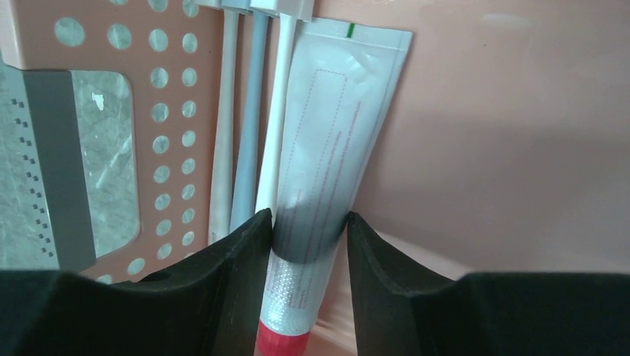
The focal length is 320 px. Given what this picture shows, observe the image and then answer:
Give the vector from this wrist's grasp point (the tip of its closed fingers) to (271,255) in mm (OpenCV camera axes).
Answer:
(-17, 18, 1)

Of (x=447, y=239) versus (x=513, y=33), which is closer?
(x=513, y=33)

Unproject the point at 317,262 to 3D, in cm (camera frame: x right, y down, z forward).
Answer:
(-0.1, 3.9, 14.7)

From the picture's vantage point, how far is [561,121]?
11.1 cm

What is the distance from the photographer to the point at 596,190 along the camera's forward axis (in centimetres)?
11.2

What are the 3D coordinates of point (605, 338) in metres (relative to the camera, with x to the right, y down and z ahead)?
(0.026, 0.015, 0.029)

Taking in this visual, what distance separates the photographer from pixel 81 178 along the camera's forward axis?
119 millimetres

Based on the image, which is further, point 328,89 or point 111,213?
point 111,213

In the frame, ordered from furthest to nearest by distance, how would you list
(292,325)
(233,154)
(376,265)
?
(233,154), (292,325), (376,265)

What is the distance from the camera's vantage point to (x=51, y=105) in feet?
0.339

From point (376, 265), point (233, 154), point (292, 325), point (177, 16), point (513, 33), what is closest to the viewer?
point (376, 265)

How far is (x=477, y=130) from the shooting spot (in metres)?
0.122

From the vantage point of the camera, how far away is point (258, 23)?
13.8 centimetres

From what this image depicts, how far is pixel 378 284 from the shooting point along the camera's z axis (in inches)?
2.60

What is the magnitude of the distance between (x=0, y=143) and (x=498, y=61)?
385 mm

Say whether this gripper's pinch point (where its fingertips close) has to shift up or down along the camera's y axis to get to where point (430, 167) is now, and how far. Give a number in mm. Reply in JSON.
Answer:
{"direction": "up", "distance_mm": 22}

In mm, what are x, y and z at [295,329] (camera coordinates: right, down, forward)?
(-12, 74, 154)

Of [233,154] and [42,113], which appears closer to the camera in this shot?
[42,113]

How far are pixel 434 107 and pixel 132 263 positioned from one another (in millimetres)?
153

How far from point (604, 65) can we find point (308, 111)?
0.334ft

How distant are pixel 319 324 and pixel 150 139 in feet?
0.440

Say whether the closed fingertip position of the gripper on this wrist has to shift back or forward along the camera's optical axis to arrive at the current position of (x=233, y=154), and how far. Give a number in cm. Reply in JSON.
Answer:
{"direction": "forward", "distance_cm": 2.5}

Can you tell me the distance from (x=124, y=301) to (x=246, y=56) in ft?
0.431

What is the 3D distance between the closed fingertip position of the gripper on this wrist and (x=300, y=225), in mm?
9

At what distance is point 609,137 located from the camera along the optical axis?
10.6 centimetres

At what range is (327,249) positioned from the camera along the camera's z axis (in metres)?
0.147

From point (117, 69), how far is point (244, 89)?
55 millimetres
